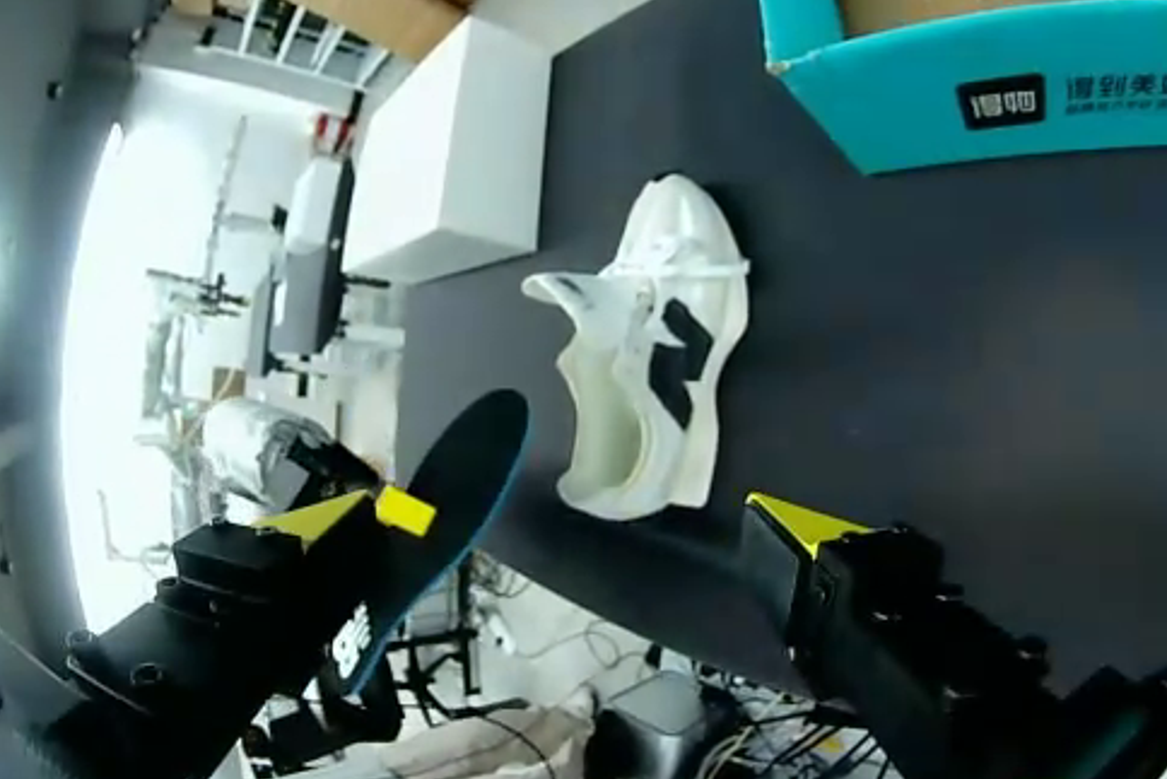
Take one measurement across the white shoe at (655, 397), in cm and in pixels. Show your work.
True span ≈ 23.2 cm
Edge pixels: (626, 228), (673, 502)
Span in pixels = √((673 - 626)² + (502 - 228)²) = 278 px
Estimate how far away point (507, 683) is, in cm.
173.0
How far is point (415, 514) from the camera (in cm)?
31.6
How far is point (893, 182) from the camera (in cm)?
30.8
